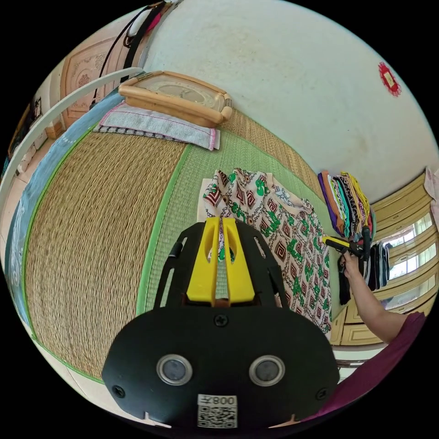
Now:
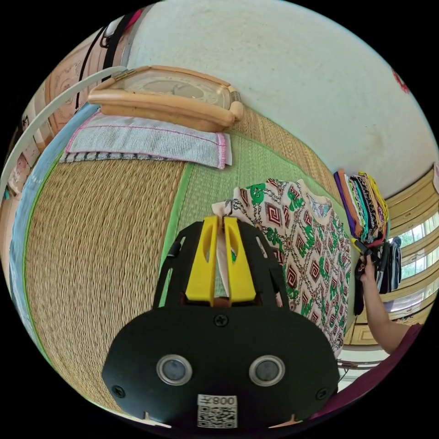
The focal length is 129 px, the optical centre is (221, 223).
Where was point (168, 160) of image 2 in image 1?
[175, 140]
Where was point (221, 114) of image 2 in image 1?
[214, 114]
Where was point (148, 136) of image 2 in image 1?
[164, 124]
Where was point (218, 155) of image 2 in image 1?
[209, 141]
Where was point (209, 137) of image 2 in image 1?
[204, 129]
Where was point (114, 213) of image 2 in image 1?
[135, 165]
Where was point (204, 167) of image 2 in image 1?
[199, 148]
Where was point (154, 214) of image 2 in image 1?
[163, 169]
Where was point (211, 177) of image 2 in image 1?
[202, 157]
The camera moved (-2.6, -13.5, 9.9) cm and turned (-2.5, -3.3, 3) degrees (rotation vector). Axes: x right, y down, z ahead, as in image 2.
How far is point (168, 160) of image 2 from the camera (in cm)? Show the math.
Same point in image 1: (175, 140)
Lens distortion: too large to triangulate
Depth ~ 25.0 cm
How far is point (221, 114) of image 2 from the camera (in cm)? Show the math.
Same point in image 1: (214, 114)
Lens distortion: too large to triangulate
Depth ~ 24.3 cm
